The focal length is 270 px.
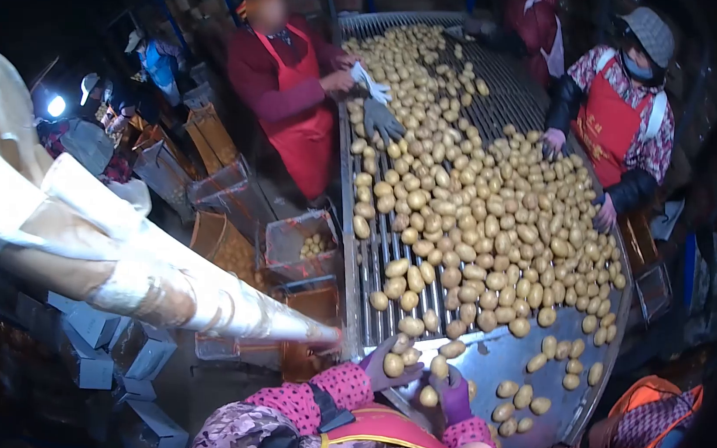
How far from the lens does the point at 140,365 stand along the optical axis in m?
1.055

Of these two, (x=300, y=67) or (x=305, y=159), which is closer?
(x=300, y=67)

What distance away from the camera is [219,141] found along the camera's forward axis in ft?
5.715

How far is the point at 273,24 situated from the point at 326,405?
3.719ft

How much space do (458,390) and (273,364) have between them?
3.089 ft

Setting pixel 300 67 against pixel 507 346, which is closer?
pixel 507 346

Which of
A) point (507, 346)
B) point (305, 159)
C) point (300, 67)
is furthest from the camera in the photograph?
point (305, 159)

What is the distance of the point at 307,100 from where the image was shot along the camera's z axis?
864mm

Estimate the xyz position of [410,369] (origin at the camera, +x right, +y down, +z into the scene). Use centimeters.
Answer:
(12.1, 32.7, 53.2)

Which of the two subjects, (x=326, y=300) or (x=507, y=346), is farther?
(x=326, y=300)

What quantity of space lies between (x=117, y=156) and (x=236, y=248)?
1.113 meters

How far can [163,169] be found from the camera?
1363mm

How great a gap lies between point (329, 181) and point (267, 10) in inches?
34.82

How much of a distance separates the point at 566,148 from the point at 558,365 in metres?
0.807

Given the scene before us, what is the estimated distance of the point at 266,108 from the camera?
2.687 ft

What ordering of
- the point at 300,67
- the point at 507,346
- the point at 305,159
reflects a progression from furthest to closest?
the point at 305,159, the point at 300,67, the point at 507,346

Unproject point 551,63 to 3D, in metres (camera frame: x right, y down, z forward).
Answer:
(1.228, -0.973, 1.111)

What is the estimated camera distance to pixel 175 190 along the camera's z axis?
150.8 cm

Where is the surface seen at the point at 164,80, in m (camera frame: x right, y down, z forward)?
(-1.944, -1.469, 1.906)

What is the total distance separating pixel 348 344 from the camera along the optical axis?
0.605m

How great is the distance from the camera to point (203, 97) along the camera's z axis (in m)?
1.631

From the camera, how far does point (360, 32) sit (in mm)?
1444

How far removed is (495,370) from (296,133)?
1138 mm
